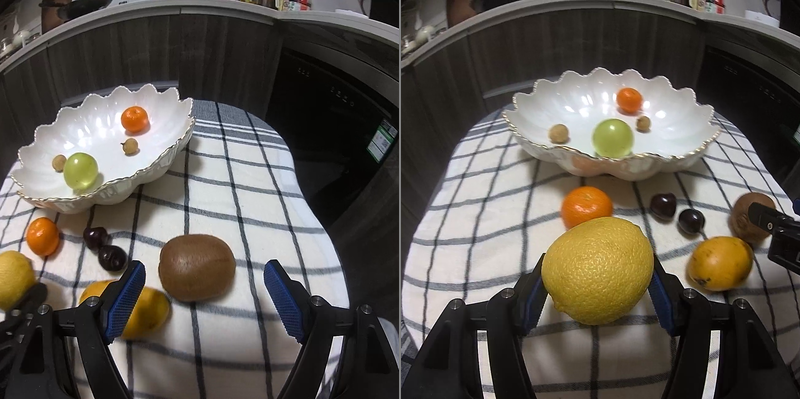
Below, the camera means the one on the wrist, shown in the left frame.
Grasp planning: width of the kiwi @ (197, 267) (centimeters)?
My estimate is 6 centimeters.
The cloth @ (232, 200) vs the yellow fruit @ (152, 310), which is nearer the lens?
The closer one is the yellow fruit.
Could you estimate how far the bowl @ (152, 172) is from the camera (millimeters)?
It's roughly 182 millimeters from the lens.
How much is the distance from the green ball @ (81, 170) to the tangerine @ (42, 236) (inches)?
They're about 4 inches apart.
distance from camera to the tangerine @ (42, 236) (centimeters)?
Maybe 15 centimeters.
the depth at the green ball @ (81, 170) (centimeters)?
Roughly 19 centimeters from the viewpoint.
